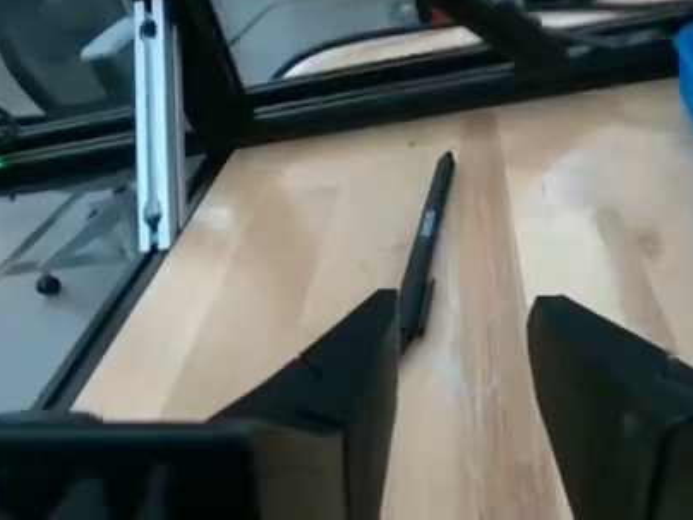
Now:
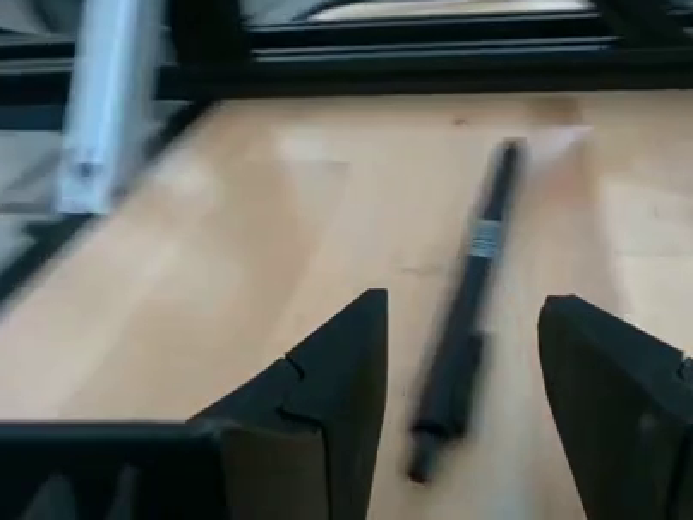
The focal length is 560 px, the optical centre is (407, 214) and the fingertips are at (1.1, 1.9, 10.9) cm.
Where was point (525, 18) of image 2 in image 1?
[452, 54]
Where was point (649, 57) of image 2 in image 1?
[542, 74]
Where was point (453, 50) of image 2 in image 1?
[402, 89]
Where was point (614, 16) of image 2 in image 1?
[509, 49]
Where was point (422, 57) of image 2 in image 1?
[380, 98]
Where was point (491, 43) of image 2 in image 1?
[429, 79]
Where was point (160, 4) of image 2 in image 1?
[179, 88]
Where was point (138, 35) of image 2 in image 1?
[172, 116]
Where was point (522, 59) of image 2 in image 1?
[453, 89]
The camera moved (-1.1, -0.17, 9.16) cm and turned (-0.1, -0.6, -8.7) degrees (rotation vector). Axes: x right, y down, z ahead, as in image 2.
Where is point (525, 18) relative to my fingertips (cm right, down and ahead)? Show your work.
Same point in image 1: (452, 54)
Lens distortion: small
With the camera's turn undone = (452, 54) rotated by (0.1, 0.6, 8.7) degrees = (482, 62)
Shift in y = 62 - 18 = 44 px
Pixels from centre = 62 - 214 = -152 px
Depth = (focal length * move down - pixels from centre * move ahead) / shift = (560 * (-0.17) - (-152) * 9.16) / 44 = (-95.2 - (-1392.32)) / 44 = 1297.12 / 44 = 29.5 cm
Right of the camera = (x - centre x) * depth / focal length = (525 - 407) * 29.5 / 560 = 6.2 cm
Down from the camera = (y - centre y) * depth / focal length = (18 - 214) * 29.5 / 560 = -10.3 cm
Offset = (right, down, depth) - fingertips = (6.2, -10.3, 29.5) - (1.1, 1.9, 10.9) = (5.1, -12.2, 18.6) cm
Between the fingers? no
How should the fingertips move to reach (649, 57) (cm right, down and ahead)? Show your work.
Same point in image 1: (542, 74)
Lens distortion: small
With the camera's turn undone = (542, 74) rotated by (0.1, 0.6, 8.7) degrees = (568, 95)
Shift in x = 568 - 649 = -81 px
Pixels from centre = 568 - 407 = 161 px
Depth = (focal length * move right - pixels from centre * move ahead) / shift = (560 * (-1.1) - 161 * 9.16) / (-81) = (-616 - 1474.76) / (-81) = -2090.76 / (-81) = 25.8 cm
Right of the camera = (x - centre x) * depth / focal length = (649 - 407) * 25.8 / 560 = 11.1 cm
Down from the camera = (y - centre y) * depth / focal length = (57 - 214) * 25.8 / 560 = -7.2 cm
Offset = (right, down, depth) - fingertips = (11.1, -7.2, 25.8) - (1.1, 1.9, 10.9) = (10.0, -9.1, 14.9) cm
Between the fingers? no
